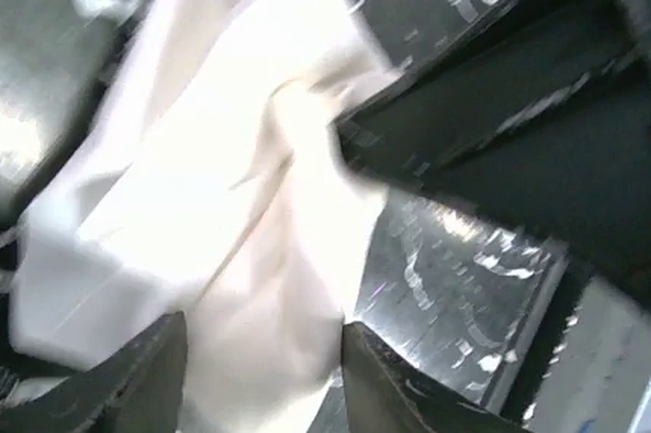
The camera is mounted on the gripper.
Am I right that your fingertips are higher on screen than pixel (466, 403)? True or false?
True.
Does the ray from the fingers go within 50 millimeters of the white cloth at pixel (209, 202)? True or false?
True.
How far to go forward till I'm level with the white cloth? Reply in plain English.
Approximately 25 millimeters.
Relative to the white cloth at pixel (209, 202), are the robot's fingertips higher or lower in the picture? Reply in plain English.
The robot's fingertips are lower in the picture.
